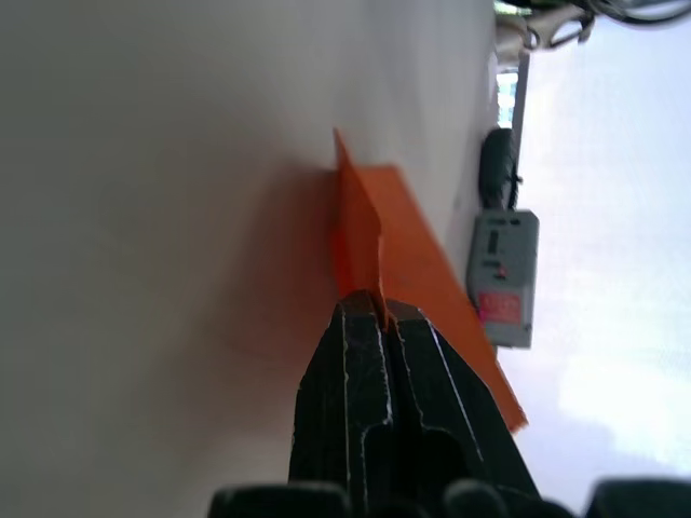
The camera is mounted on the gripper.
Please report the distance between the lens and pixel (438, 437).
0.058 m
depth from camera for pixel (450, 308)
0.129 m
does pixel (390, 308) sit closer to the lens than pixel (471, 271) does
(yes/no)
yes
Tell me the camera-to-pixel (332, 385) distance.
0.064 m
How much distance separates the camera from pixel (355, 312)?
0.079 m
